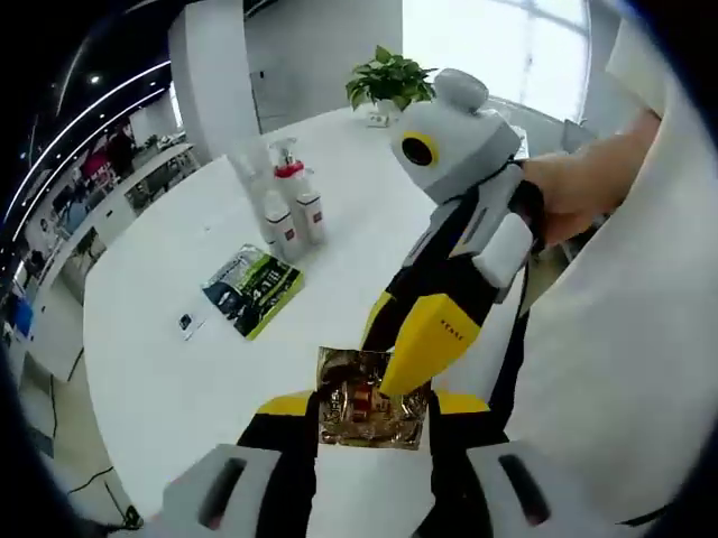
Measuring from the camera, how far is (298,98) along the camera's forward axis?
2230mm

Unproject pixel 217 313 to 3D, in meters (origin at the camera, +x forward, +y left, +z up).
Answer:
(0.293, 0.223, -0.042)

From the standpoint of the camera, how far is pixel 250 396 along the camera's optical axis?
22.3 centimetres

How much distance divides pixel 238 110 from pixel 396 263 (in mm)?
2839

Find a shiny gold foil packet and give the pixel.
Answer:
(361, 417)

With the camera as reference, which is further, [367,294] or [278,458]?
[367,294]

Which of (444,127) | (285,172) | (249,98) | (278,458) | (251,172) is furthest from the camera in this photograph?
(249,98)

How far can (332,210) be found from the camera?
0.430 meters

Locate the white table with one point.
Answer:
(168, 381)

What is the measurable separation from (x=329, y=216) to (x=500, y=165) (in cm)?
34.8

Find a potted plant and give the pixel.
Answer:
[388, 79]

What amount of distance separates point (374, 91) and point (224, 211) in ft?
2.523

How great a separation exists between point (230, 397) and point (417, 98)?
3.614 ft

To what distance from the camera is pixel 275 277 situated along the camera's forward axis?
0.320 m

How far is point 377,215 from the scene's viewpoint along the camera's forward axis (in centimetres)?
41.4

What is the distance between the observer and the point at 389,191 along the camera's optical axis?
0.471 m

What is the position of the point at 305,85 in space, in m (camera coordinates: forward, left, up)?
(2.065, 0.785, 2.445)

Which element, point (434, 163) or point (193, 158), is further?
point (193, 158)

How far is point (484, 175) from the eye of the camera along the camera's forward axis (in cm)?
11.7

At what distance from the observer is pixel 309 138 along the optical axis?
2.551ft
